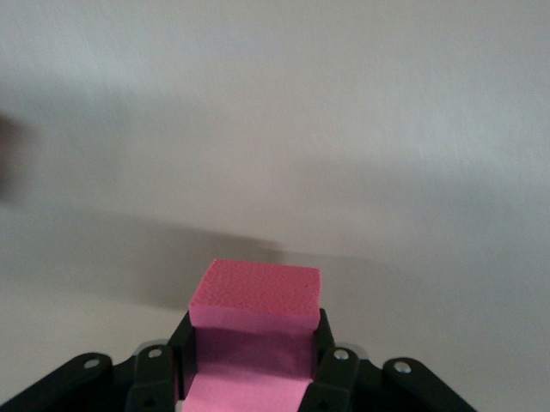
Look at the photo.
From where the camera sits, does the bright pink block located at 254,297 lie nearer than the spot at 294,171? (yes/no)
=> yes
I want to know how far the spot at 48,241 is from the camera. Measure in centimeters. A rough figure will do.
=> 23 centimeters
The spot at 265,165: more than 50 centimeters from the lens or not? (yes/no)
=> no
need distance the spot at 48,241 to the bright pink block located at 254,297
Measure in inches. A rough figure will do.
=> 7 inches
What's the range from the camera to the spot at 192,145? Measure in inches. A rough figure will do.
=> 9 inches
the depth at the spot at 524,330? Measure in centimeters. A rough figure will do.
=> 25 centimeters
